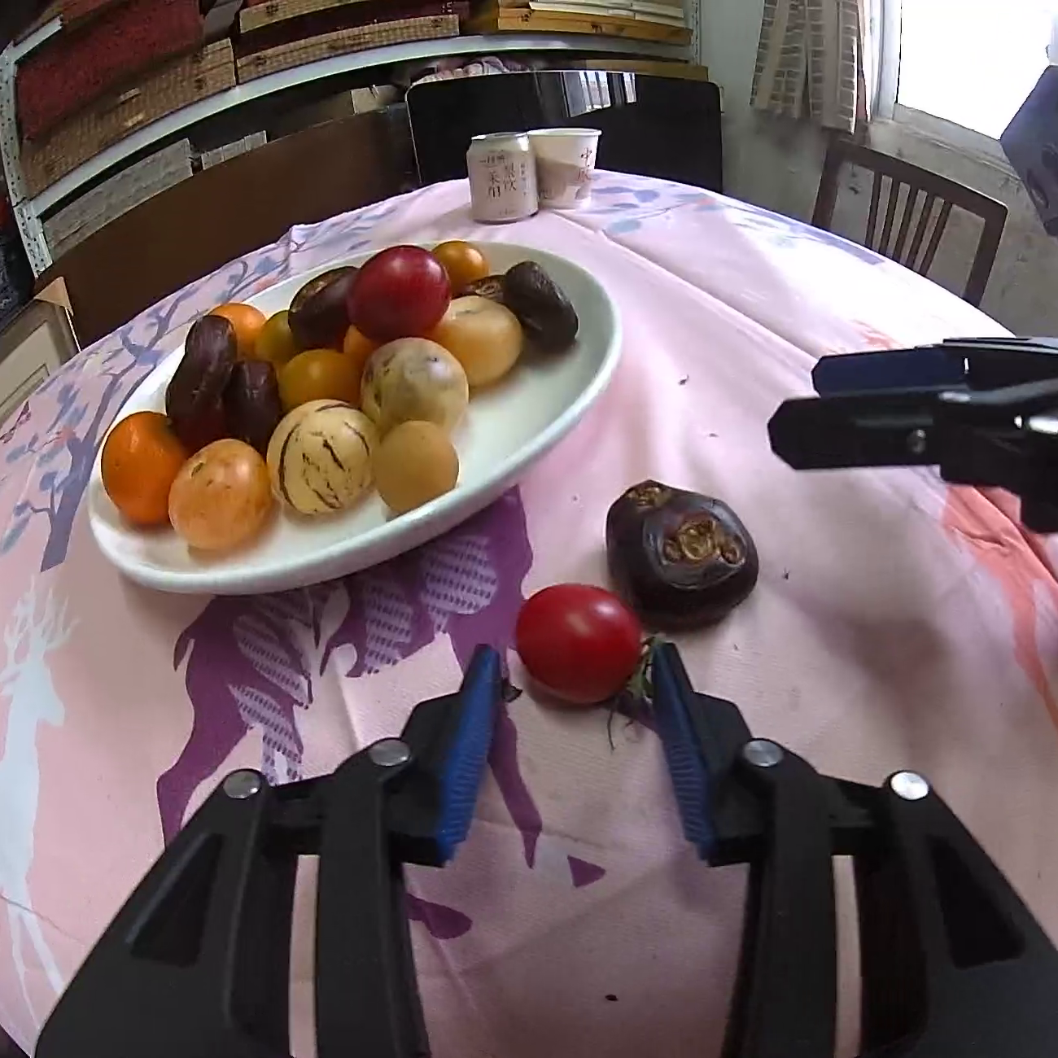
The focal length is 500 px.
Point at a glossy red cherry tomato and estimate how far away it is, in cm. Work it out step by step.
Pixel: (579, 637)
Endpoints: (524, 605), (631, 676)
Span in pixels = sqrt((631 - 524)**2 + (676 - 605)**2) = 128 px
Physical span ~ 3.1 cm
Depth = focal length * physical span / span in pixels = 500 * 3.1 / 128 = 12.1 cm
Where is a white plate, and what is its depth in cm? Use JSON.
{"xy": [529, 413], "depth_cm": 19.1}
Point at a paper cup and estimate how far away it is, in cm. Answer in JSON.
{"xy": [565, 152], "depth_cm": 37.2}
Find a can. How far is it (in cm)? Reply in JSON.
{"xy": [501, 163], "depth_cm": 35.7}
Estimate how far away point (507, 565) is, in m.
0.157
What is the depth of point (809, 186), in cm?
112.8
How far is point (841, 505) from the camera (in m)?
0.166
